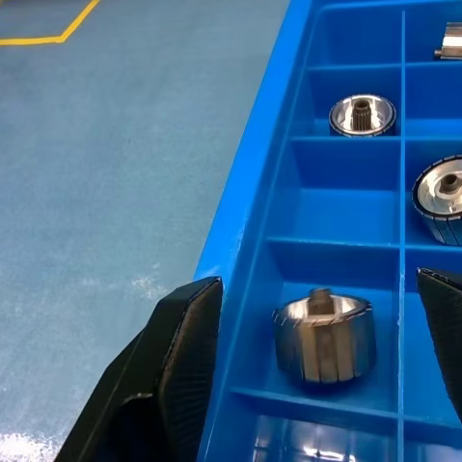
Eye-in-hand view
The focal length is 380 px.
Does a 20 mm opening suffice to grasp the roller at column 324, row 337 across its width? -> No
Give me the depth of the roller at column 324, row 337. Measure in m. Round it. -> 0.13 m
